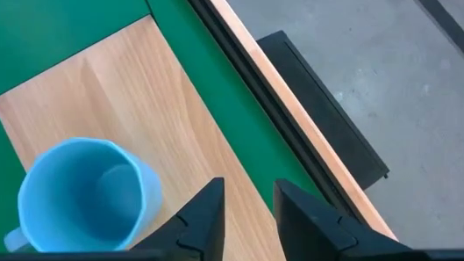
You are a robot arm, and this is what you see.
Which side, right or left, should the arm veer to avoid clipping the blue mug near [82, 195]?
right

Swinging the camera left or right: which one points it more at the board near [117, 81]?
left

The board near [117, 81] never gets reached by a sideways scan starting at the image centre if the scan goes which way, left or right?
right

